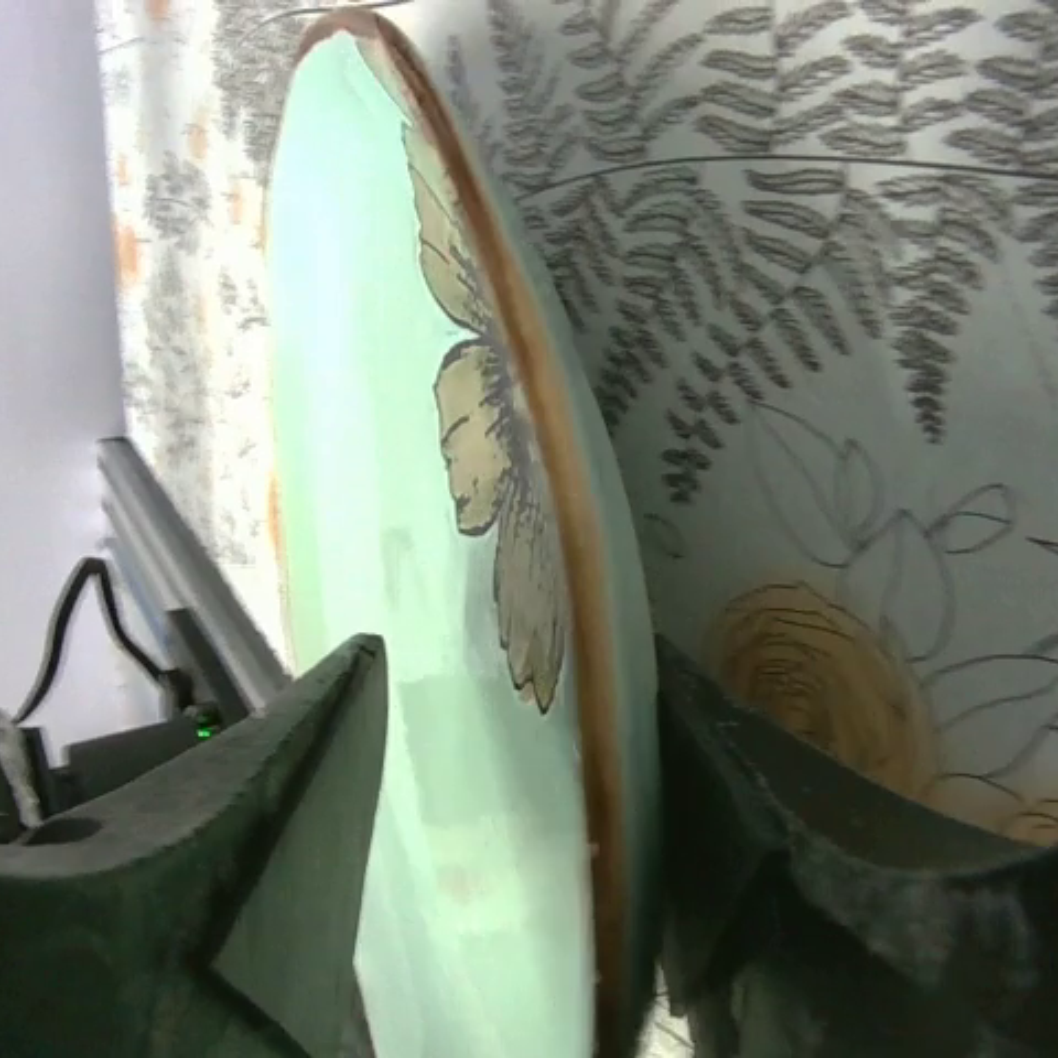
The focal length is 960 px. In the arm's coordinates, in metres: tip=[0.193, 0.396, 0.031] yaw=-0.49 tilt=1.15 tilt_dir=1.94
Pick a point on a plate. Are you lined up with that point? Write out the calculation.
Plate: pixel (450, 554)
Where the gripper would land if it went straight down: (631, 630)
Gap right in the picture ≈ -0.048 m
Gap up in the picture ≈ 0.004 m
Picture right, in the arm's axes = (cos(yaw), sin(yaw)) = (cos(-0.49), sin(-0.49)) = (0.882, -0.471)
Picture up, in the arm's axes = (-sin(yaw), cos(yaw)) = (0.471, 0.882)
Move = gap right × picture right + gap up × picture up = -0.048 × (0.882, -0.471) + 0.004 × (0.471, 0.882) = (-0.040, 0.026) m
Goal = tip + move = (0.193, 0.396) + (-0.040, 0.026) = (0.153, 0.422) m
Distance to move = √((-0.040)² + 0.026²) = 0.048 m
Lined up (within 0.02 m)? 0.048 ≥ 0.02, so no
